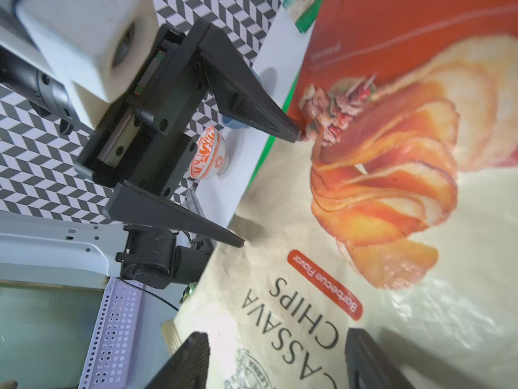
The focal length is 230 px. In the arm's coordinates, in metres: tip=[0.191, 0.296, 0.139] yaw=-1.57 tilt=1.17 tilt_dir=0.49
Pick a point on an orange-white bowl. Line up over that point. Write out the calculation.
Orange-white bowl: at (207, 155)
Where the gripper would land: (306, 338)
Offset right in the picture ≈ -0.260 m
Offset up in the picture ≈ 0.293 m
Picture right, in the arm's axes = (cos(yaw), sin(yaw)) = (cos(-1.57), sin(-1.57)) = (0.001, -1.000)
Picture up, in the arm's axes = (-sin(yaw), cos(yaw)) = (1.000, 0.001)
Move = offset right · picture right + offset up · picture up = -0.260 · (0.001, -1.000) + 0.293 · (1.000, 0.001) = (0.293, 0.260) m
New position = tip + move = (0.191, 0.296) + (0.293, 0.260) = (0.484, 0.556) m
Length of the move = √(0.293² + 0.260²) = 0.392 m
Already lined up (within 0.02 m)? 0.392 ≥ 0.02, so no
